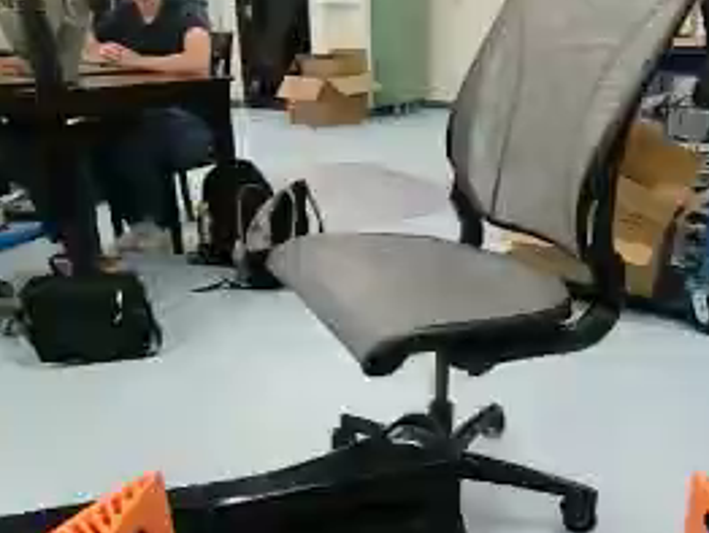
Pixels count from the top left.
Query: Distance of point (x=9, y=163) from camera < 4.9 m? (yes/no)
Result: yes
Query: how far apart point (x=9, y=163) and point (x=455, y=304)
Roughly is fine.
Result: 1.7 m
Query: If you stretched a string from point (x=545, y=290) straight to point (x=485, y=385), how long would it be? Roughly is fine.
Result: 0.8 m
Query: i need the depth for point (x=702, y=174)
Roughly is fine.
Result: 2.4 m
Query: What distance is point (x=177, y=423) from the camera at? Roughly is fine.
Result: 1.7 m
